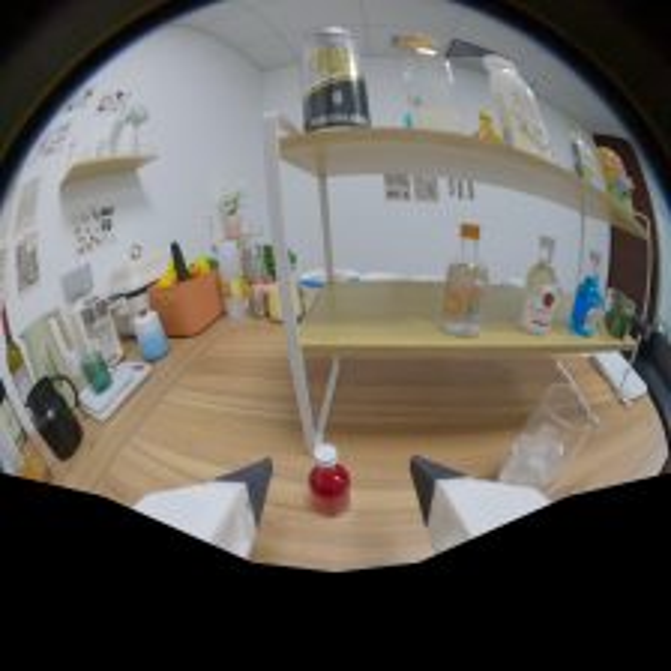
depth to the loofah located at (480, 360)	no loofah in this image
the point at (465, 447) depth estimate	28 centimeters
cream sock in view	no
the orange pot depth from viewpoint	57 centimeters
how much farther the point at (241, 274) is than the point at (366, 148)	50 centimeters
